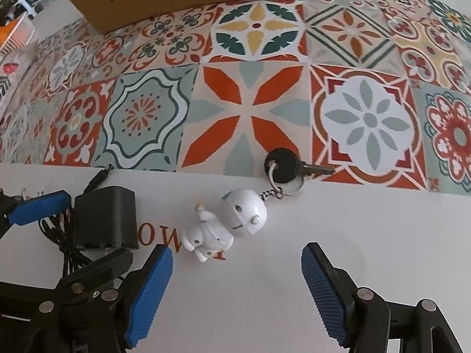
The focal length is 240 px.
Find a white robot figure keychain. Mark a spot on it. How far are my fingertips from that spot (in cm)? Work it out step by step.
Where the fingertips would meet: at (237, 251), depth ≈ 12.9 cm
White robot figure keychain: at (244, 212), depth ≈ 12.2 cm
Ahead = object depth - fingertip depth = 12.2 - 12.9 = -0.7 cm
Right of the fingertips ≈ 0.3 cm
Down from the fingertips ≈ -2.3 cm
Total distance = sqrt(ahead^2 + right^2 + down^2) = sqrt((-0.7)^2 + 0.3^2 + (-2.3)^2) = 2.4 cm
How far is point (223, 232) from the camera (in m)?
0.13
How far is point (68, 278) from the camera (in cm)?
9.2
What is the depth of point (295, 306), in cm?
12.9
